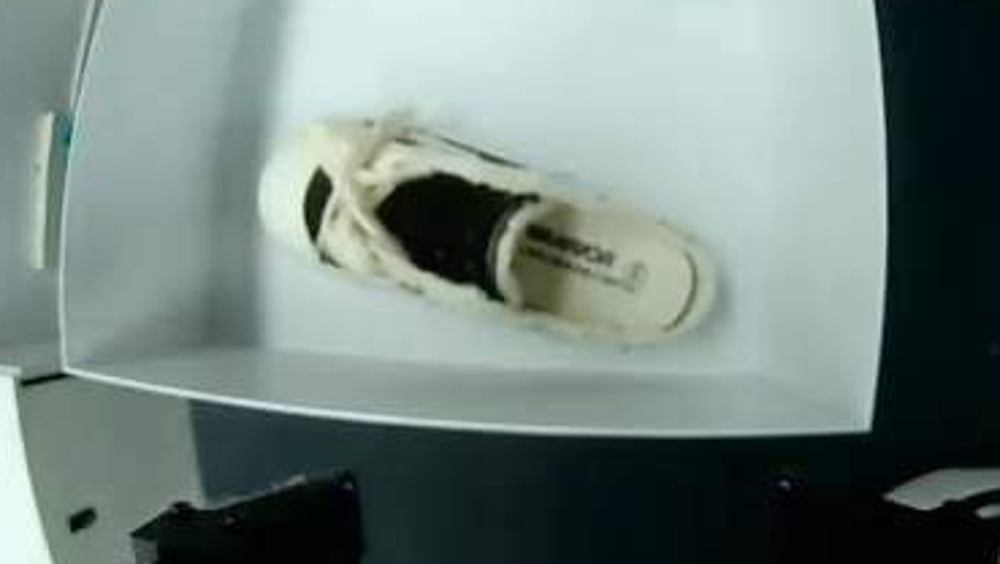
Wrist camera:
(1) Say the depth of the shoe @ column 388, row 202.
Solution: Approx. 27.9 cm
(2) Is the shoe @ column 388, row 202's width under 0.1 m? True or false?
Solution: True
